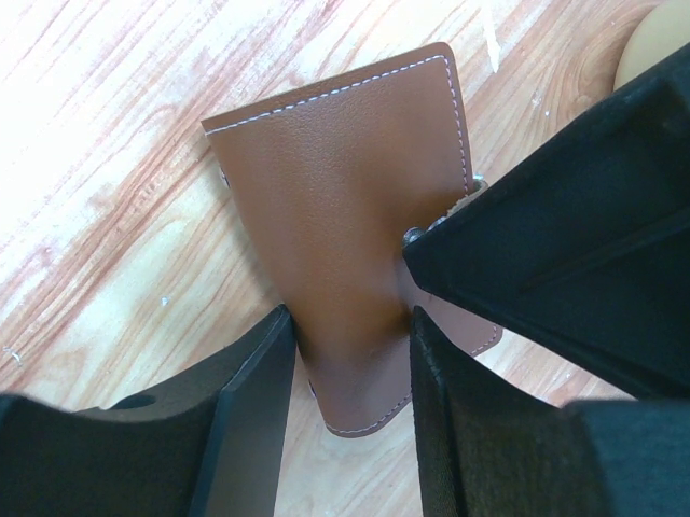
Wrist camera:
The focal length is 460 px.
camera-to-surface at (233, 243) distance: 144 mm
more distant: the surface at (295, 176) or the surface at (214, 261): the surface at (214, 261)
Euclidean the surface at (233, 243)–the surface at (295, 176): 38 mm
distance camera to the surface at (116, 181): 128 mm
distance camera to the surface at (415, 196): 133 mm
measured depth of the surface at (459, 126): 133 mm
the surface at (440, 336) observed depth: 113 mm
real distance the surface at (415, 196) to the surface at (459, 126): 24 mm
